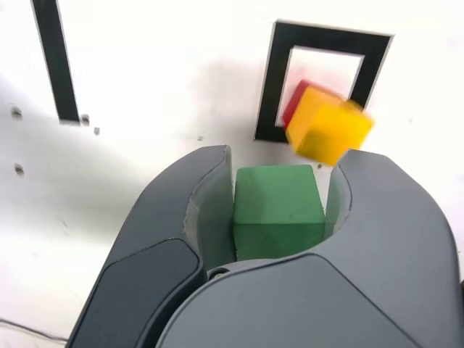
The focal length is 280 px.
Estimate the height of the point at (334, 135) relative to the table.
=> 0.089 metres
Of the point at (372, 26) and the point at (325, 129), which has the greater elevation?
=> The point at (325, 129)
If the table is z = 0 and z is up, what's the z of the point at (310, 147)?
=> 0.088 metres
